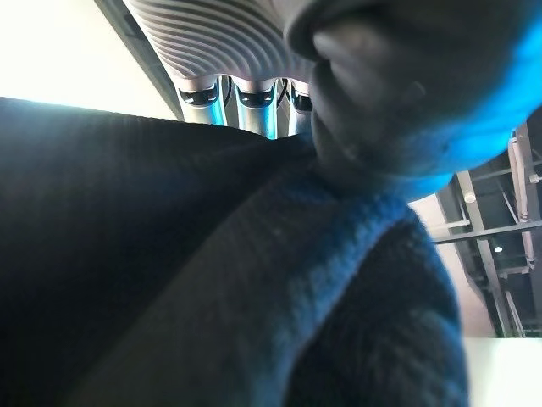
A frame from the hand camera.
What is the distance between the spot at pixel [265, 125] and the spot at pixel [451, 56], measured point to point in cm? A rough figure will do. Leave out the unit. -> 11
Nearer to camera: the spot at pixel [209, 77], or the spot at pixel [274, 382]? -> spot at pixel [274, 382]
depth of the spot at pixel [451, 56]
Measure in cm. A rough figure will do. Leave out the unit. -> 5
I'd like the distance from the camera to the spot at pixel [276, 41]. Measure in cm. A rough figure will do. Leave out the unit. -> 9
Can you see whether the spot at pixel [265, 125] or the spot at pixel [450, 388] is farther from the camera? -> spot at pixel [265, 125]
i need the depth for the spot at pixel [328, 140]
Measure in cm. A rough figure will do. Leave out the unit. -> 8
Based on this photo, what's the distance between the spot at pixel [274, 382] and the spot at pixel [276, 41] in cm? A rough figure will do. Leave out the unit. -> 10
